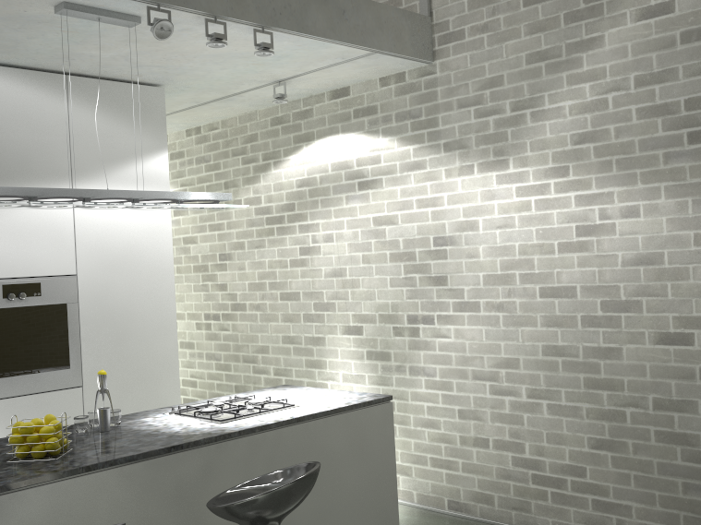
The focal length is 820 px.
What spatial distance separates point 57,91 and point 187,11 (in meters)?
1.47

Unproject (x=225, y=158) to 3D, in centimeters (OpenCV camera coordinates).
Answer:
(-107, -90, 706)

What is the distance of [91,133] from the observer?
17.4 feet

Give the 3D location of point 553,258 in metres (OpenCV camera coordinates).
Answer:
(1.20, -0.02, 4.80)

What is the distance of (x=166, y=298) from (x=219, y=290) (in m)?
1.56

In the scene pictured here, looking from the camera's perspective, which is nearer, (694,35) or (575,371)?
(694,35)

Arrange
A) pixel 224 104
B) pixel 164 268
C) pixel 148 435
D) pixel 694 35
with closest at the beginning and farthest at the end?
pixel 148 435 < pixel 694 35 < pixel 164 268 < pixel 224 104

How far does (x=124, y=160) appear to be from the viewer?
545 centimetres

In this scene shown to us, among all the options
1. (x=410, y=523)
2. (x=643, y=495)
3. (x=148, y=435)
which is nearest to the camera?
(x=148, y=435)

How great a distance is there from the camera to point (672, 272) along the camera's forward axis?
4285 millimetres

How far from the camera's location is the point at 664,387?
434 cm

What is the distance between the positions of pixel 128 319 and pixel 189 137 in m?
2.50

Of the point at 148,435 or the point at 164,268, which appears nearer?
the point at 148,435

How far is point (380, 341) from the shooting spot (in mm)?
5832

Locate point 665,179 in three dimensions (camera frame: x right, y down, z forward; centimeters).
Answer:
(167, -44, 429)

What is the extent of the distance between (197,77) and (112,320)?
170 centimetres

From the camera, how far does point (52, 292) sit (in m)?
5.08

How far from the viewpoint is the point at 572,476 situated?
4768 mm

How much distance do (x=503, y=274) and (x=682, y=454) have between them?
1.46m

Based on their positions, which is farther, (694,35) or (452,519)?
(452,519)

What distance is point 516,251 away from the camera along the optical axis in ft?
16.3

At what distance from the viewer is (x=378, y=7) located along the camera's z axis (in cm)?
503

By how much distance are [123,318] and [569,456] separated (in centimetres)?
294
